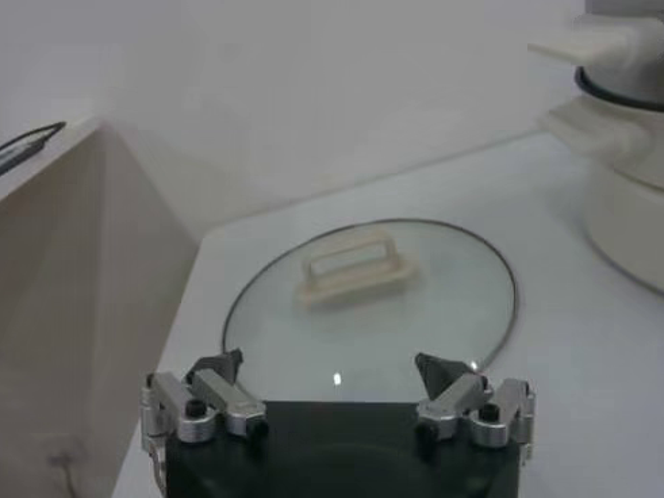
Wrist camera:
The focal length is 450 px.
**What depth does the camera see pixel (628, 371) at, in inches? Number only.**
11.8

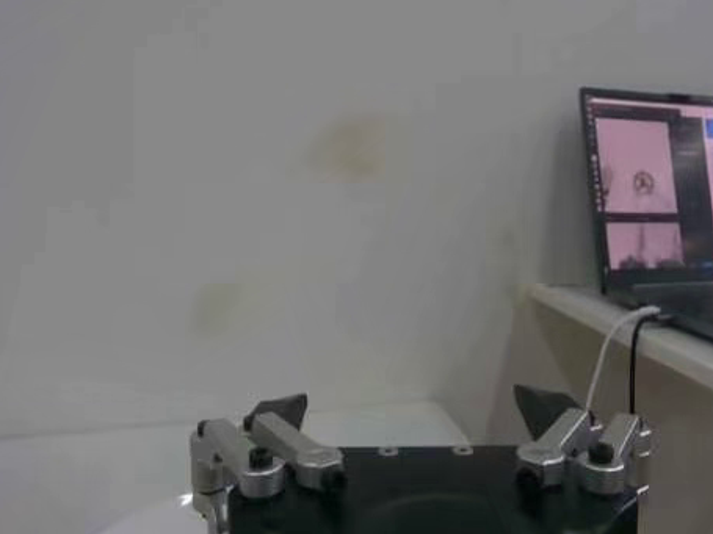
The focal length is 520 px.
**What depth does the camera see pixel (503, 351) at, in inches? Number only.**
27.2

